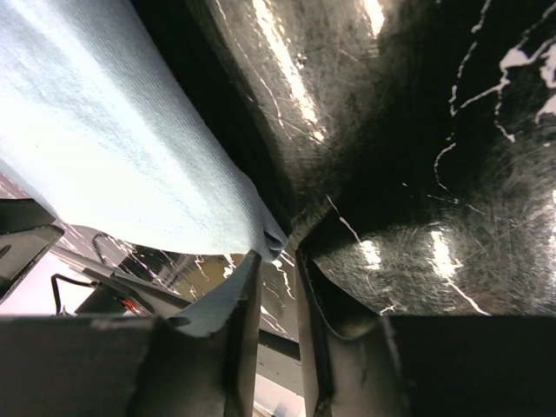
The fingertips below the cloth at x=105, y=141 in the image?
yes

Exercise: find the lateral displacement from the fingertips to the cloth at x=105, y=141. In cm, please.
left 6.6

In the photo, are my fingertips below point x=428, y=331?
no

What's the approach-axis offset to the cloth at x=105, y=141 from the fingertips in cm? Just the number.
2.5

